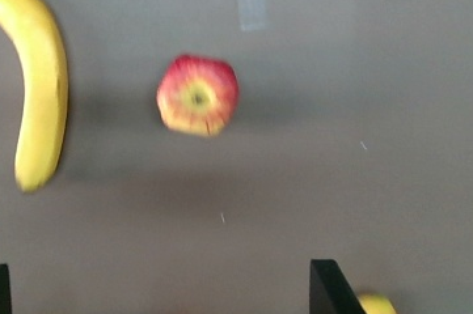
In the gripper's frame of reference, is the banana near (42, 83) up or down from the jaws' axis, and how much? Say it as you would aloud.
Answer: up: thirty-eight millimetres
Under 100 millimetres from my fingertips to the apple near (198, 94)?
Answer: no
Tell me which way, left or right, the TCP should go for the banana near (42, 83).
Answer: left
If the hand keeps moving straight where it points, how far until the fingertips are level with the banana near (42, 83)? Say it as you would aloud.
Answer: two hundred sixty-one millimetres
